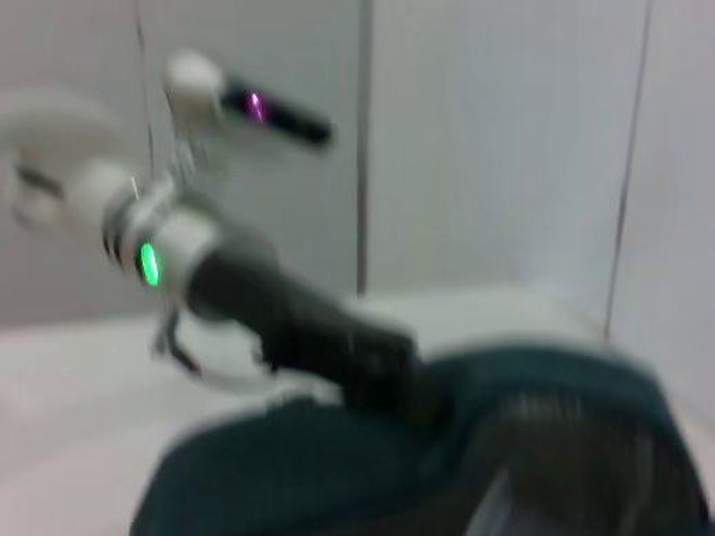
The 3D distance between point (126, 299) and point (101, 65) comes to 1.5 feet.
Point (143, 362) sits 2.3 feet from the camera.
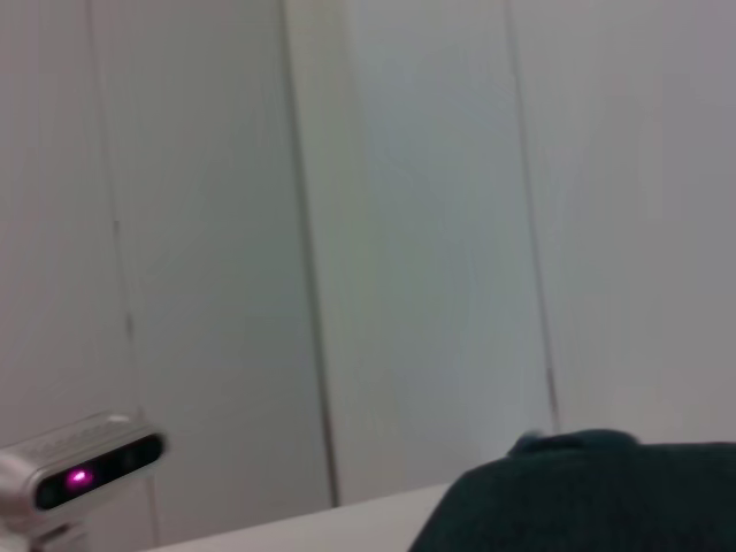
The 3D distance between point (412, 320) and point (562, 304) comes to 1.1 feet.
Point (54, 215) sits 4.5 feet from the camera.
